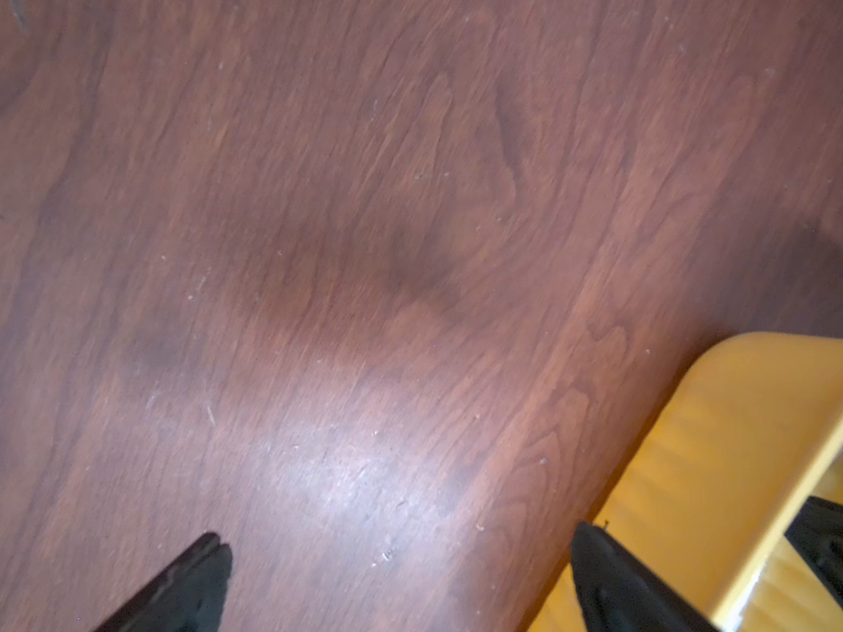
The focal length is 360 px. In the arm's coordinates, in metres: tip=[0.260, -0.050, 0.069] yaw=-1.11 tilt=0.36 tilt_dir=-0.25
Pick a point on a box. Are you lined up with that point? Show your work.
Box: pixel (736, 449)
Going straight down, the gripper lands at: (375, 433)
Gap right in the image ≈ 0.133 m
Gap up in the image ≈ -0.004 m
Image right, in the arm's axes = (cos(yaw), sin(yaw)) = (cos(-1.11), sin(-1.11)) = (0.445, -0.896)
Image up, in the arm's axes = (-sin(yaw), cos(yaw)) = (0.896, 0.445)
Move = gap right × image right + gap up × image up = 0.133 × (0.445, -0.896) + (-0.004) × (0.896, 0.445) = (0.056, -0.121) m
New position = tip + move = (0.260, -0.050) + (0.056, -0.121) = (0.316, -0.171) m
Length of the move = √(0.056² + (-0.121)²) = 0.133 m
Lined up (within 0.02 m)? 0.133 ≥ 0.02, so no
